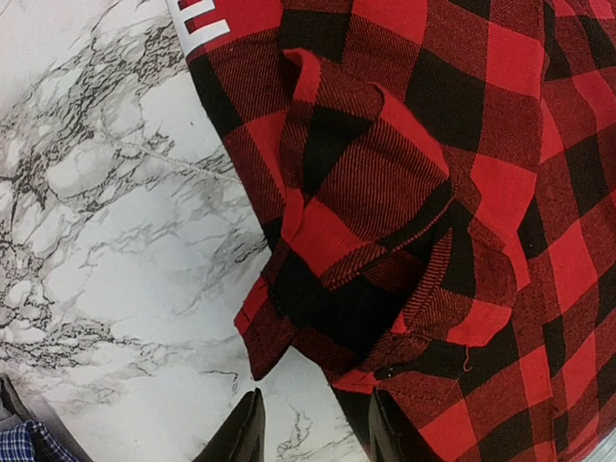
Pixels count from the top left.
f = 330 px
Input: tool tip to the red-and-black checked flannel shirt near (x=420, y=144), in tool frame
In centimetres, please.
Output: 3.2cm to the right, then 7.4cm up, then 3.7cm forward.
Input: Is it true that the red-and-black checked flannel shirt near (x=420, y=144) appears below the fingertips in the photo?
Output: No.
